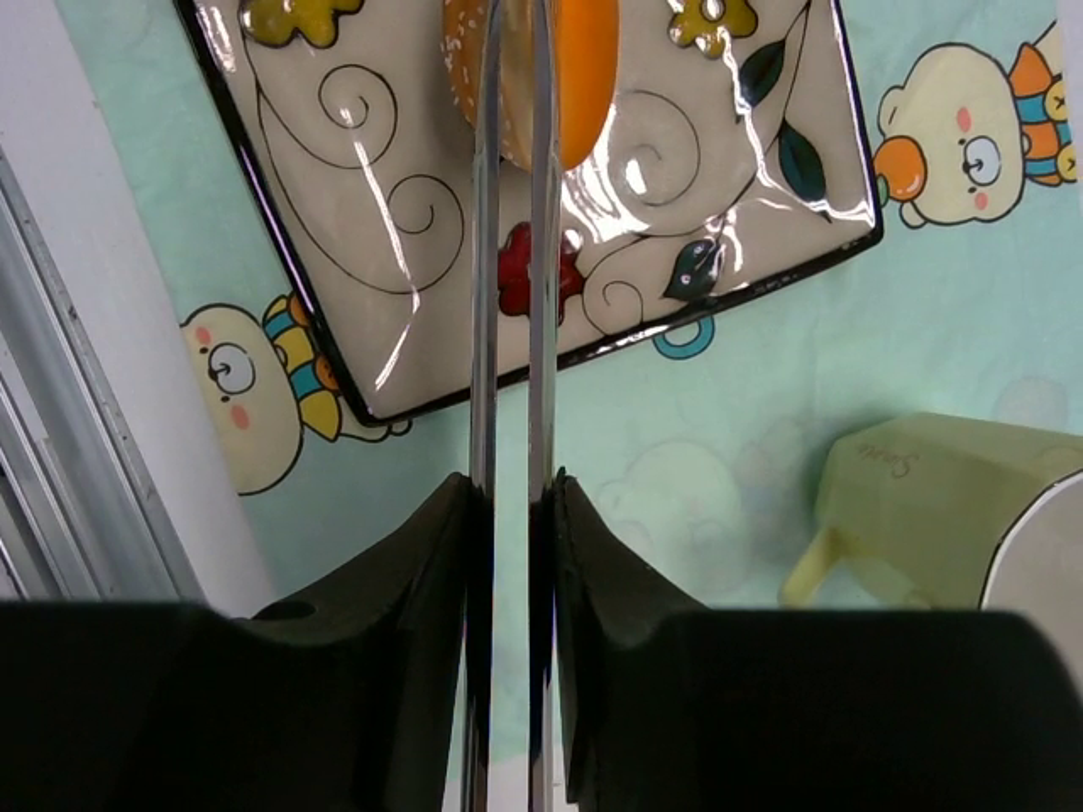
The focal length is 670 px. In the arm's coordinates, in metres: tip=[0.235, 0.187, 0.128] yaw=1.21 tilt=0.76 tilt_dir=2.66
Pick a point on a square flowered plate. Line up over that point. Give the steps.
Square flowered plate: pixel (745, 222)
Spot straight below the gripper: (514, 489)
Error right in the image ≈ 0.093 m
Error up in the image ≈ 0.076 m
Image right, in the arm's axes = (cos(yaw), sin(yaw)) = (cos(1.21), sin(1.21)) = (0.353, 0.936)
Image up, in the arm's axes = (-sin(yaw), cos(yaw)) = (-0.936, 0.353)
Move = error right × image right + error up × image up = 0.093 × (0.353, 0.936) + 0.076 × (-0.936, 0.353) = (-0.038, 0.114) m
New position = tip + move = (0.235, 0.187) + (-0.038, 0.114) = (0.197, 0.301) m
Length of the move = √((-0.038)² + 0.114²) = 0.120 m
Lined up before moving (within 0.02 m)? 0.120 ≥ 0.02, so no
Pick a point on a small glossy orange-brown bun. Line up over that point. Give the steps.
Small glossy orange-brown bun: pixel (584, 70)
Spot straight below the gripper: (514, 489)
Error right in the image ≈ 0.024 m
Error up in the image ≈ 0.110 m
Image right, in the arm's axes = (cos(yaw), sin(yaw)) = (cos(1.21), sin(1.21)) = (0.353, 0.936)
Image up, in the arm's axes = (-sin(yaw), cos(yaw)) = (-0.936, 0.353)
Move = error right × image right + error up × image up = 0.024 × (0.353, 0.936) + 0.110 × (-0.936, 0.353) = (-0.094, 0.061) m
New position = tip + move = (0.235, 0.187) + (-0.094, 0.061) = (0.141, 0.248) m
Length of the move = √((-0.094)² + 0.061²) = 0.112 m
Lined up before moving (within 0.02 m)? 0.112 ≥ 0.02, so no
